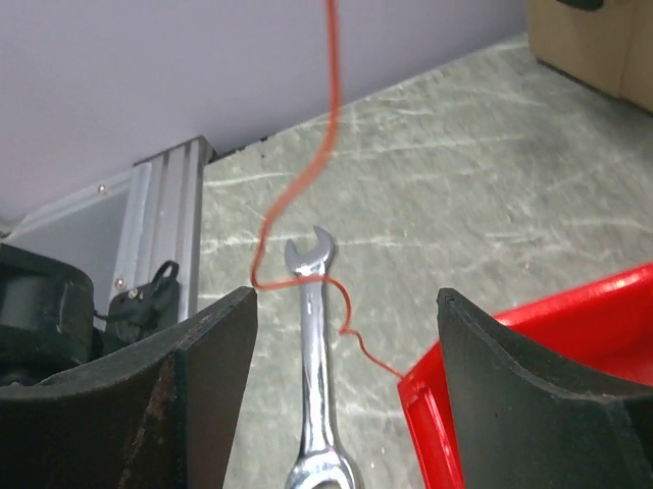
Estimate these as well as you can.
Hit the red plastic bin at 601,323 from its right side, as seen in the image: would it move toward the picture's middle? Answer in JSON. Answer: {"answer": "yes"}
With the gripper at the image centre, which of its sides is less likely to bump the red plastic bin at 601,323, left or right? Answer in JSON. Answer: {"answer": "left"}
